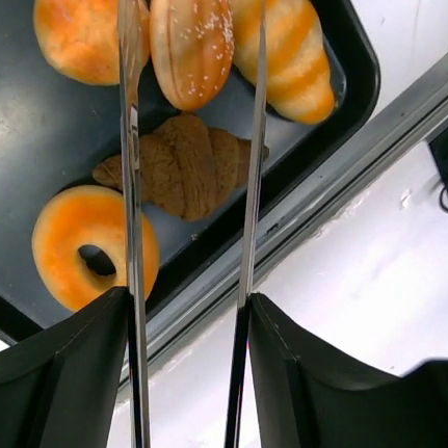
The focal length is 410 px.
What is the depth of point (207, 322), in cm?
35.1
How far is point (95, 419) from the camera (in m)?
0.11
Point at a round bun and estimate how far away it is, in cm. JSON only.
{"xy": [83, 215], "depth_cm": 25.9}
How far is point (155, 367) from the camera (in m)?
0.35
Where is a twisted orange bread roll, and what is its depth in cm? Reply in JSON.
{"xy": [300, 94], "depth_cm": 28.5}
